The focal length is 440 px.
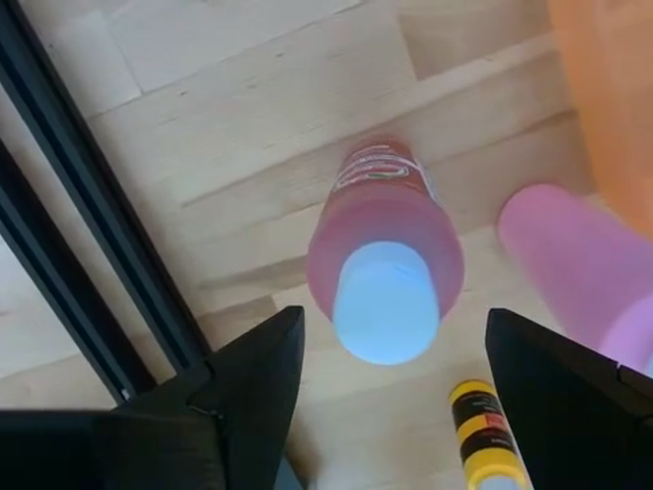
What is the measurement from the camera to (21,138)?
0.28 m

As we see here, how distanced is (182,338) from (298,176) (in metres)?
0.13

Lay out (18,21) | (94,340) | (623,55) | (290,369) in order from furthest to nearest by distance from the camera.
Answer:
1. (94,340)
2. (18,21)
3. (623,55)
4. (290,369)

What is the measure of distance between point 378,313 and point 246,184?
182 millimetres

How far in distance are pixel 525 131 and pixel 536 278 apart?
3.65 inches

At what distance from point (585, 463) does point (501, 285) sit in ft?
0.74

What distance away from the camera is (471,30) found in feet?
0.75

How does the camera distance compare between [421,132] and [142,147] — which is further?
[142,147]

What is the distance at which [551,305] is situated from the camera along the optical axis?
18.2 centimetres

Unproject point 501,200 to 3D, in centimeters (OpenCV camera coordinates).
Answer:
(10.5, -2.7, 25.8)

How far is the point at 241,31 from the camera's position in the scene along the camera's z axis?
24.0 cm

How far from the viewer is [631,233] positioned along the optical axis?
0.561ft

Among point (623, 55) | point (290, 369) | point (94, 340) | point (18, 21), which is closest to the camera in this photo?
point (290, 369)

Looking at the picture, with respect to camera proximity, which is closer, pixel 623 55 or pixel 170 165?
pixel 623 55

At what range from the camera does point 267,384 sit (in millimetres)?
77

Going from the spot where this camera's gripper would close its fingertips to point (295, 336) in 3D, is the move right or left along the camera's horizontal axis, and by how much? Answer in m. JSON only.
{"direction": "left", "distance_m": 0.023}

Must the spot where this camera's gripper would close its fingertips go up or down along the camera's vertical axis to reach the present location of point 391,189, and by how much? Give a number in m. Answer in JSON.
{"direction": "up", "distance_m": 0.037}

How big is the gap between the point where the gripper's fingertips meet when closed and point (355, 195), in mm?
49

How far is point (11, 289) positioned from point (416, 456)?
12.56 inches

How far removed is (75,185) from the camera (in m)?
0.26

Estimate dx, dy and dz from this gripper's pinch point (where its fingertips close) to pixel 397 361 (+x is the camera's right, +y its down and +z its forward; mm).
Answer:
(2, 10, 4)

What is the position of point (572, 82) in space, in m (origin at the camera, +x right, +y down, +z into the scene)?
(0.133, -0.088, 0.230)

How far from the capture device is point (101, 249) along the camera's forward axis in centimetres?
29.8

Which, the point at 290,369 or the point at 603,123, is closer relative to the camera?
the point at 290,369

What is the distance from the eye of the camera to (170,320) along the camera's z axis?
0.956ft

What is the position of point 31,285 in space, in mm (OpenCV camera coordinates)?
(-202, 28, 313)

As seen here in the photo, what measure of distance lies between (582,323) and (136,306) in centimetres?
25.3
